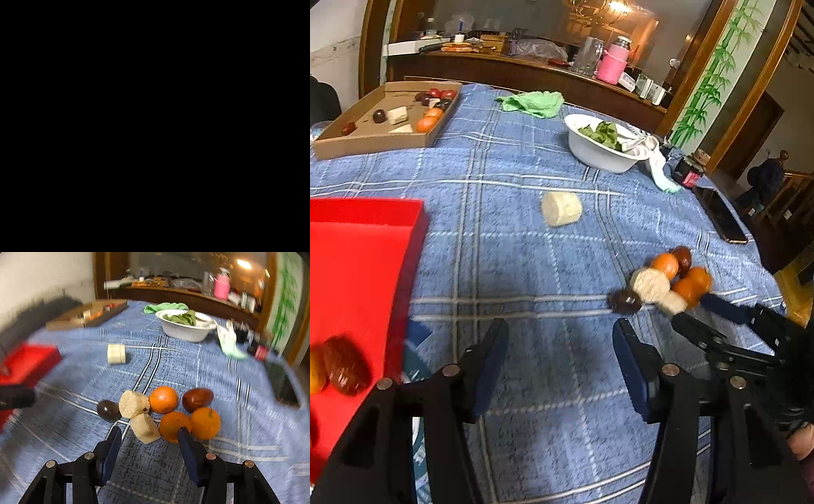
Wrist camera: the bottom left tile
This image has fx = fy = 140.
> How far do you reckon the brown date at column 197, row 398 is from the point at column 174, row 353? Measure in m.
0.108
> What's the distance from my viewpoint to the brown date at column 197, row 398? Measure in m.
0.155
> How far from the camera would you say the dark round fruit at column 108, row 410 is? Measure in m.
0.143
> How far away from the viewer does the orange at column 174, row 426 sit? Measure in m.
0.125
